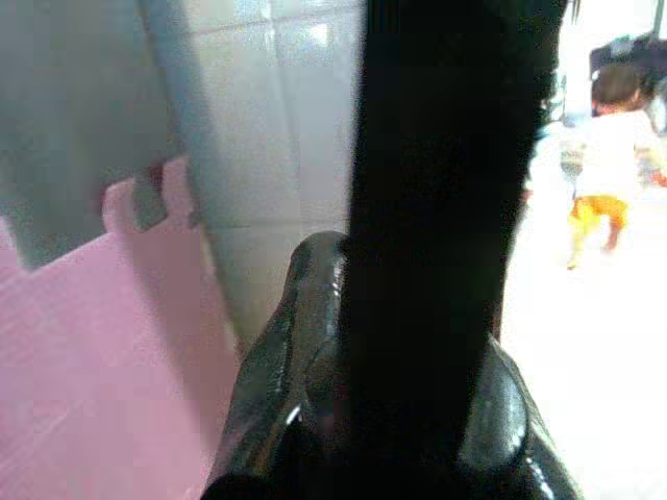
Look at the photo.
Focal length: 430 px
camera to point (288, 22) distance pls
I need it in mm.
421 mm
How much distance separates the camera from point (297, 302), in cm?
7.4 cm
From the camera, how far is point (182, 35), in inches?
17.0 in
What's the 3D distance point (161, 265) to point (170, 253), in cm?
1.5 cm
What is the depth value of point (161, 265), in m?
0.331 m
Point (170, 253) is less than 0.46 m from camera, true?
Yes
